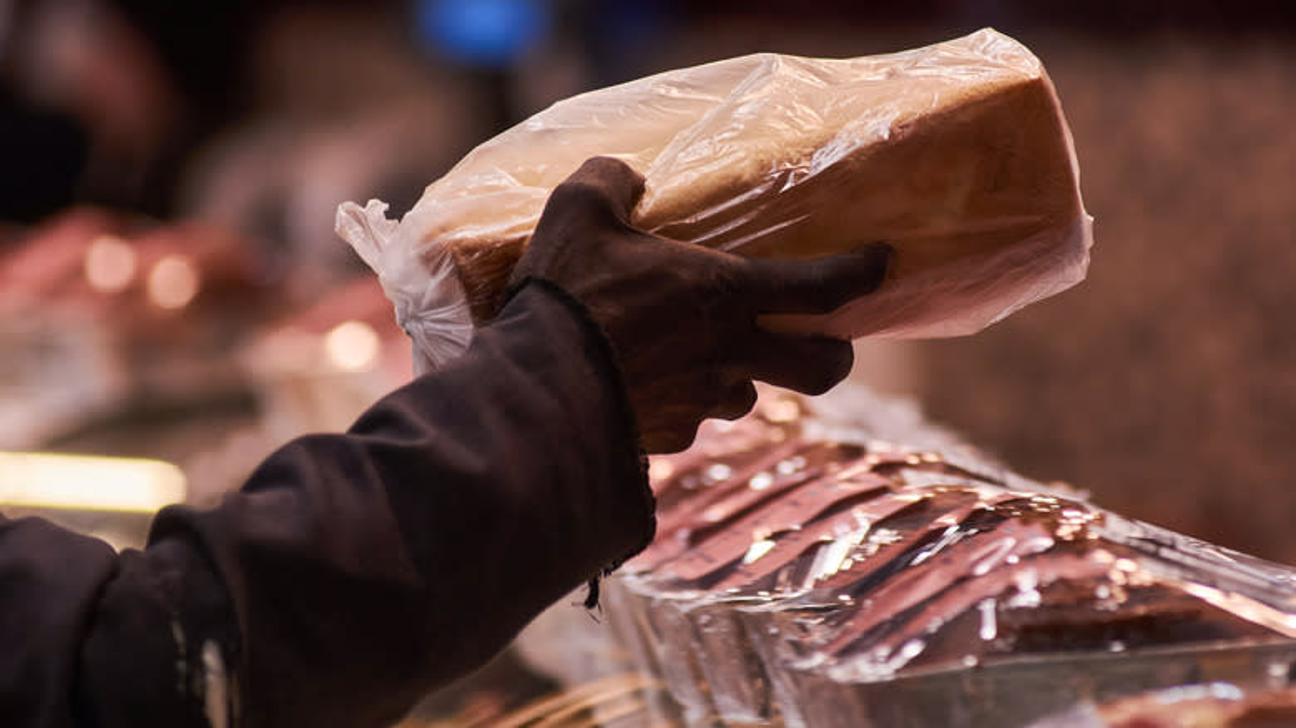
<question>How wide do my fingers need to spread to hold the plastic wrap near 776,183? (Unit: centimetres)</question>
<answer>10.7</answer>
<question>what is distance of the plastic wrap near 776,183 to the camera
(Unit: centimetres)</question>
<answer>71.4</answer>
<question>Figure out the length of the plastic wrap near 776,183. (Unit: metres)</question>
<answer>0.290</answer>
